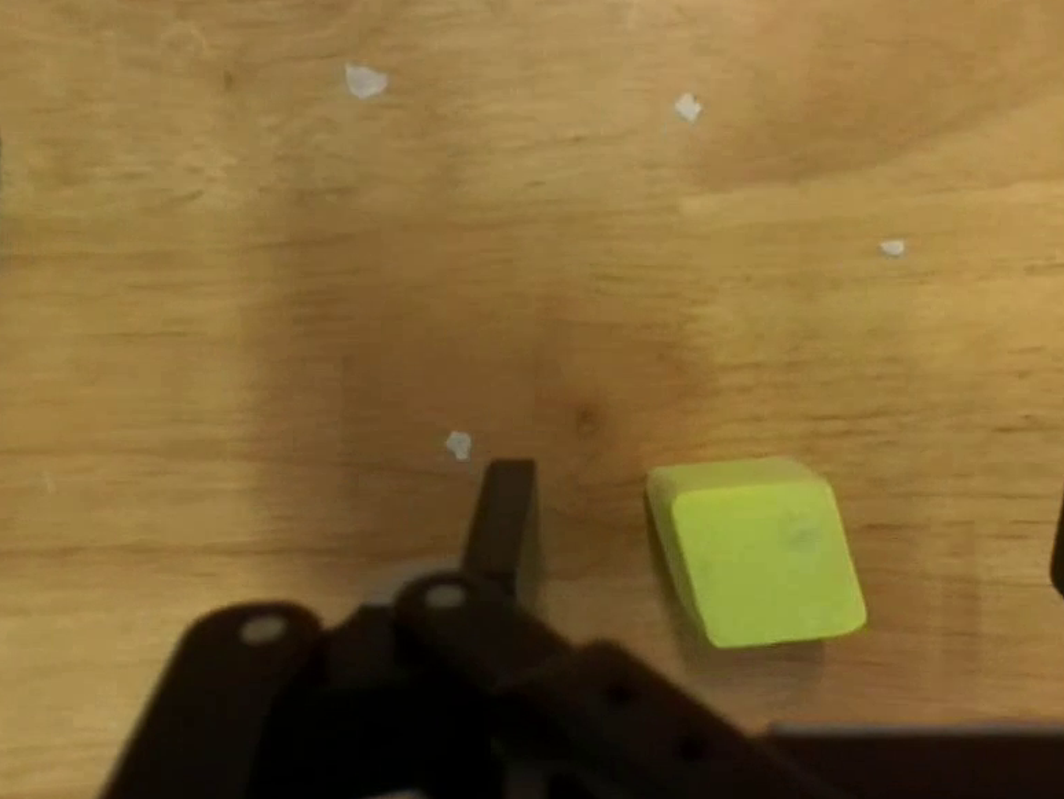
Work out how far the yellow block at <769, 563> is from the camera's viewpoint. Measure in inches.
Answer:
8 inches
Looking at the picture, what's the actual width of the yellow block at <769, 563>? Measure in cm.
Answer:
4 centimetres
